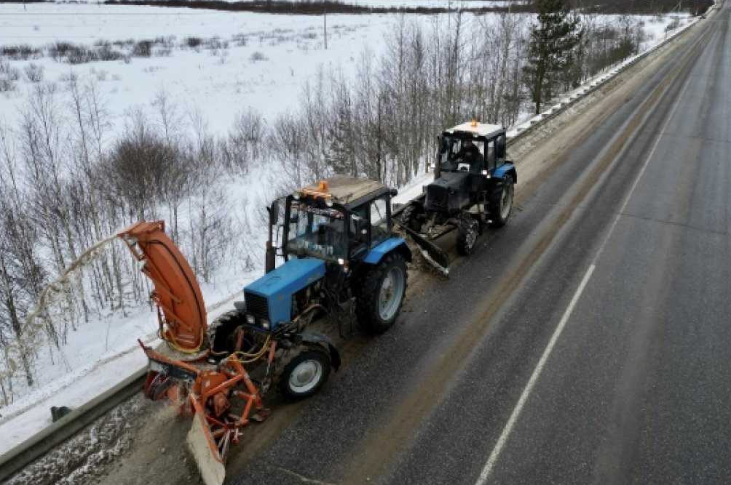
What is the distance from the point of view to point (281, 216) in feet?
26.4

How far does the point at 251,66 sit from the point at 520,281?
39358 mm

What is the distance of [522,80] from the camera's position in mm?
29955

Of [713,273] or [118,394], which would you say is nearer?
[118,394]

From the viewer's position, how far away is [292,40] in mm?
58358

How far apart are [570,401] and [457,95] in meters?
21.2

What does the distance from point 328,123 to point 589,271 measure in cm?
1530

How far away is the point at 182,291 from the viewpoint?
6575mm

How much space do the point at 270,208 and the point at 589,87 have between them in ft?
97.5

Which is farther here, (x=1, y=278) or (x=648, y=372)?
(x=1, y=278)

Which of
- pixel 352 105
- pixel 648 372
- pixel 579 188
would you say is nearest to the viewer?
pixel 648 372

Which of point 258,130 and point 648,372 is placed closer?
point 648,372

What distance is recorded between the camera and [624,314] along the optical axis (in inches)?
360

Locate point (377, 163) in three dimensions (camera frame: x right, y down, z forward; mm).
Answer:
(476, -3067, 20912)

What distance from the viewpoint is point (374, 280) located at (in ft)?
26.5

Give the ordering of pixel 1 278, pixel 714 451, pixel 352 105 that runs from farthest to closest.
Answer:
pixel 352 105 > pixel 1 278 > pixel 714 451

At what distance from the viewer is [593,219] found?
13264 mm

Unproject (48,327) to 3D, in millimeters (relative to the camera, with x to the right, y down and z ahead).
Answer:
(-6378, 1709, 11139)

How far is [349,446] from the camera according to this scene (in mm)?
6479

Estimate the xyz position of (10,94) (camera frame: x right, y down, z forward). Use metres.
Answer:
(-19.85, -8.33, 30.72)

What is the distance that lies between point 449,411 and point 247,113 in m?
26.5

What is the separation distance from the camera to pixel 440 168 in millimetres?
12035

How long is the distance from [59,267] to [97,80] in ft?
89.5
